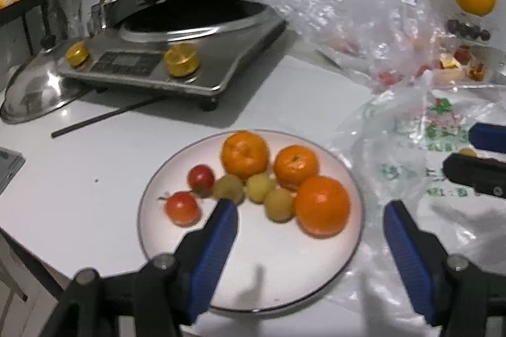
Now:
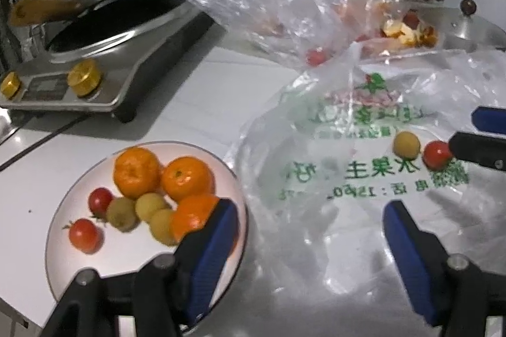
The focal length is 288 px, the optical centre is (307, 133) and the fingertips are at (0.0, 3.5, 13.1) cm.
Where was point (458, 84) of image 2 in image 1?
out of view
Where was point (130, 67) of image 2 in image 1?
[229, 59]
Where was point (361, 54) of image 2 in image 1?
[432, 81]
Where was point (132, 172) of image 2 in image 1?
[247, 152]
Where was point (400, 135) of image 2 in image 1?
[463, 150]
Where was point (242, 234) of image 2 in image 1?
[357, 216]
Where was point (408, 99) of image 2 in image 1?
[468, 122]
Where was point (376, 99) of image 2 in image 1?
[442, 120]
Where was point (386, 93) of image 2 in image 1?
[451, 115]
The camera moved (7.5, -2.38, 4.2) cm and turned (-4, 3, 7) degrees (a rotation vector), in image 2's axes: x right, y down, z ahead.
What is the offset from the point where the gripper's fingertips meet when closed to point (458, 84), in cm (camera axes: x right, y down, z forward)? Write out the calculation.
Match in image 1: out of view, so can't triangulate
Depth ≈ 26.1 cm
Right of the camera ≈ 15.3 cm
Down from the camera ≈ -4.9 cm
From the fingertips = (right, down, depth) - fingertips = (15.3, -4.9, 26.1) - (0.0, 3.5, 13.1) = (15.3, -8.4, 13.0) cm
Between the fingers? no
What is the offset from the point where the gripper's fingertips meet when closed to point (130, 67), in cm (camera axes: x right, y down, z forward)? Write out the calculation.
Match in image 1: (229, 59)
Lens distortion: too large to triangulate
Depth ≈ 25.8 cm
Right of the camera ≈ -18.9 cm
Down from the camera ≈ -7.0 cm
From the fingertips = (right, down, depth) - fingertips = (-18.9, -7.0, 25.8) - (0.0, 3.5, 13.1) = (-18.9, -10.5, 12.7) cm
Between the fingers? no
